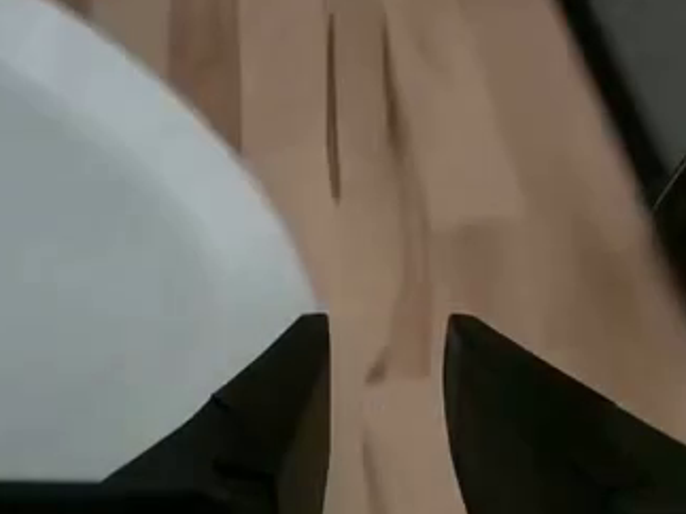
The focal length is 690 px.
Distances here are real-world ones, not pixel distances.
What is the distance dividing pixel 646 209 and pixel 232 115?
0.749 feet

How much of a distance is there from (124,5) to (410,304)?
11.99 inches

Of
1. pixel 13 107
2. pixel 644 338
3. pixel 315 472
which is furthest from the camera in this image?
pixel 644 338

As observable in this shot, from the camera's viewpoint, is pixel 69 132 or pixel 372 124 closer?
pixel 69 132

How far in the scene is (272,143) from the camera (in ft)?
1.265

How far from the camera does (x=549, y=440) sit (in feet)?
0.220

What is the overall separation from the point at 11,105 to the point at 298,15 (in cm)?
30.5

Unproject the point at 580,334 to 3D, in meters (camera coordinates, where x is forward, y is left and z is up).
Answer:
(0.311, -0.104, -0.034)

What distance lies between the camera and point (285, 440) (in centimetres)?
6.7

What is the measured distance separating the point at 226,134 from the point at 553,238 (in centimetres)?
18.7

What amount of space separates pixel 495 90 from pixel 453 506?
237mm

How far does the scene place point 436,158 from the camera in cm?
37.4

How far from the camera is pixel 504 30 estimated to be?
43.3cm

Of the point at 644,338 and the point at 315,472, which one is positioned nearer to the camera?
the point at 315,472

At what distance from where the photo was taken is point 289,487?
0.225 feet

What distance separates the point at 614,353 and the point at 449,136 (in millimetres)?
145

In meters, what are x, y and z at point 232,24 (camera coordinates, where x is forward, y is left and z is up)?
(0.448, 0.074, 0.155)

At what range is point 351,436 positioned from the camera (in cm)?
28.9

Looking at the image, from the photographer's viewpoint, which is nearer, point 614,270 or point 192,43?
point 614,270

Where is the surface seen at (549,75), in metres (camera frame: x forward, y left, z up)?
(0.406, -0.120, 0.107)

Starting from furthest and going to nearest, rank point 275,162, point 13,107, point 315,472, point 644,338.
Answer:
point 275,162 > point 644,338 > point 13,107 > point 315,472

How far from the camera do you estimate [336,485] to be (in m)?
0.278

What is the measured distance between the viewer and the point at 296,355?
0.291 feet
